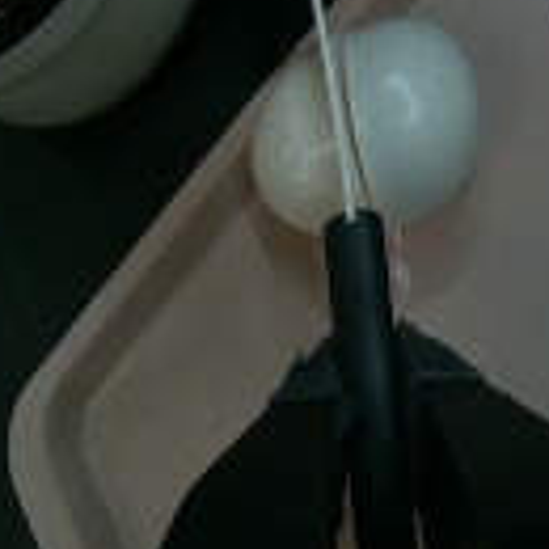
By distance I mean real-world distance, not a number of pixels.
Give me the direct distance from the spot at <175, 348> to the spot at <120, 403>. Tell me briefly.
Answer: approx 0.02 meters
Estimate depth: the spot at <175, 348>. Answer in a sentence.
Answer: I'd say 0.20 meters.
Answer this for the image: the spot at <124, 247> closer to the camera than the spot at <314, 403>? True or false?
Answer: false
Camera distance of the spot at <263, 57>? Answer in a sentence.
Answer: It's 0.20 meters away.
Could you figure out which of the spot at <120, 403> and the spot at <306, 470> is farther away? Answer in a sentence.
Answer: My answer is the spot at <120, 403>.
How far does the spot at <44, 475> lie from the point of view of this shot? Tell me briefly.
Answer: Looks like 0.20 meters.
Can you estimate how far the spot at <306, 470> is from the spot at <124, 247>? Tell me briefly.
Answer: Just about 0.13 meters.
